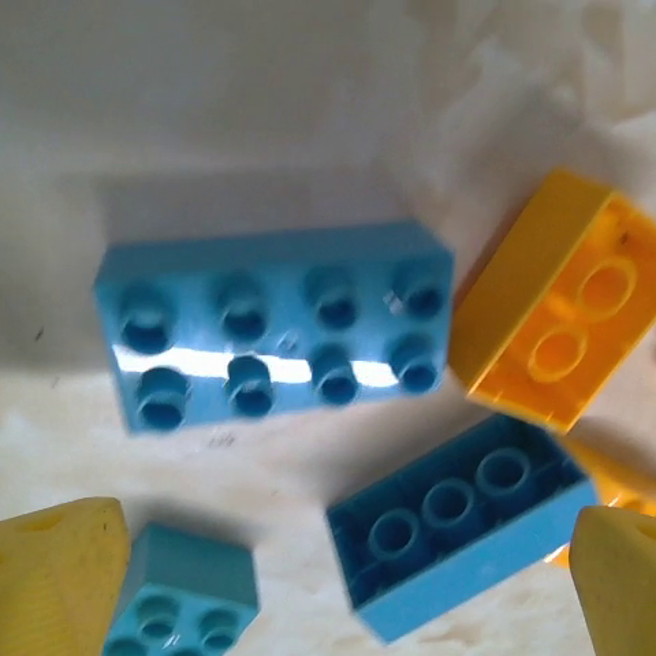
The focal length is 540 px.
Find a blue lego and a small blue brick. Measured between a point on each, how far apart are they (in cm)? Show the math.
Blue lego: pixel (439, 532), depth ~ 13.3 cm
Small blue brick: pixel (189, 593), depth ~ 12.6 cm
Offset across the image ~ 6.1 cm
Depth offset = 13.3 - 12.6 = 0.7 cm
Total distance = sqrt(offset across the image**2 + depth offset**2) = sqrt(6.1**2 + 0.7**2) = 6.1 cm
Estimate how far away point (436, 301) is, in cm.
10.1
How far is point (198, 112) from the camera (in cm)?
9.5
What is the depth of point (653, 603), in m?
0.071
